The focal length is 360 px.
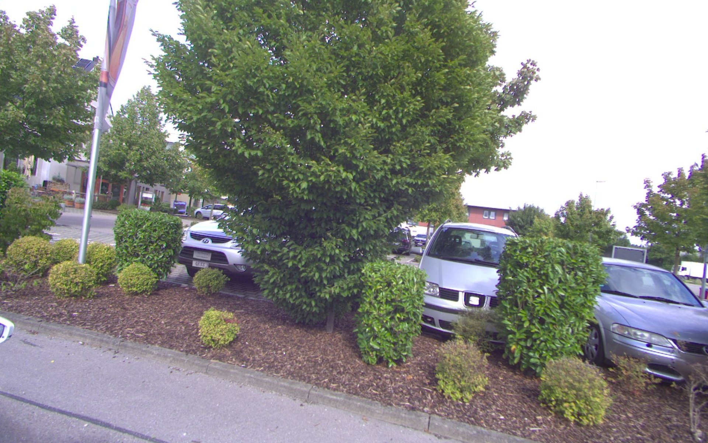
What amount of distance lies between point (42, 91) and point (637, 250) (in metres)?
38.4

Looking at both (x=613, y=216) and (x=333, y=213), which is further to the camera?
(x=613, y=216)

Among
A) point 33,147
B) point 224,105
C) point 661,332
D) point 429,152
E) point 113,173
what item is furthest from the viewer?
point 113,173

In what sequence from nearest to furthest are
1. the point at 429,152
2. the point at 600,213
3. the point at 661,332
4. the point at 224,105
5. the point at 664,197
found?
the point at 224,105 < the point at 429,152 < the point at 661,332 < the point at 664,197 < the point at 600,213

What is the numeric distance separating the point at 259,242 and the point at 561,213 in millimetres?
40471

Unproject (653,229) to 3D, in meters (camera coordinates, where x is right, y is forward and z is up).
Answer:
(17.69, 21.62, 0.10)

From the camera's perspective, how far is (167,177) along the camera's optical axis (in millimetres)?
26880

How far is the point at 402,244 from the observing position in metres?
4.21

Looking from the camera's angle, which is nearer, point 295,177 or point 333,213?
point 295,177

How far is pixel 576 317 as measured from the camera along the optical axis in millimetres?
3595

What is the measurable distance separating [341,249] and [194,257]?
387 cm

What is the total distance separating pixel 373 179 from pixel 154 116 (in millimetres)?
28628

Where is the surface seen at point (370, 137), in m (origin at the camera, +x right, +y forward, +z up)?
(0.12, 2.95, 0.73)

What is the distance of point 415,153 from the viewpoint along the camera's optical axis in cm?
345

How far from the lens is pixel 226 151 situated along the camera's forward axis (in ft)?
9.98

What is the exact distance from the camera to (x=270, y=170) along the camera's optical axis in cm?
307

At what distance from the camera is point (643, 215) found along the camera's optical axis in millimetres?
21783

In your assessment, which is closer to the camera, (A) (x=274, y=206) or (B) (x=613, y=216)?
(A) (x=274, y=206)

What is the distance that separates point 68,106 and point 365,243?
13305mm

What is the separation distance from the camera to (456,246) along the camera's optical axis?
23.3 feet

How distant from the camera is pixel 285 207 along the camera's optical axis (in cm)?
356

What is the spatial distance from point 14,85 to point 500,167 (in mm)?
14286

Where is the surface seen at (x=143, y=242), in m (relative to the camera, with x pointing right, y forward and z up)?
(-3.06, 5.26, -0.15)
